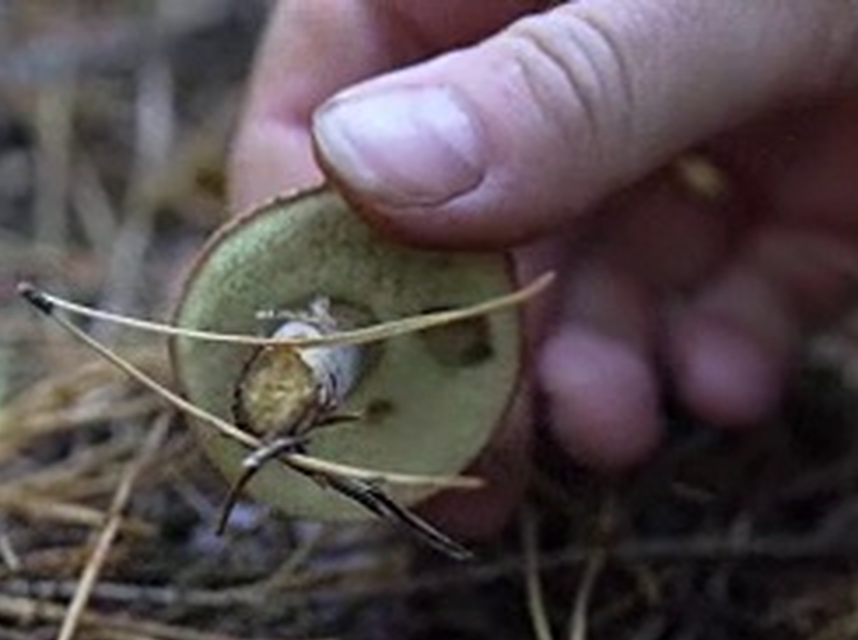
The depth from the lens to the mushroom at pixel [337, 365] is 33.0 cm.
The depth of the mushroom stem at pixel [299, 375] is 32.6 cm.
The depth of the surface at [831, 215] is 43.3 cm.
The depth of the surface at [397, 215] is 32.5 cm.
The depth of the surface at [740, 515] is 39.6 cm.
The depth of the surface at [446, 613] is 36.8 cm.
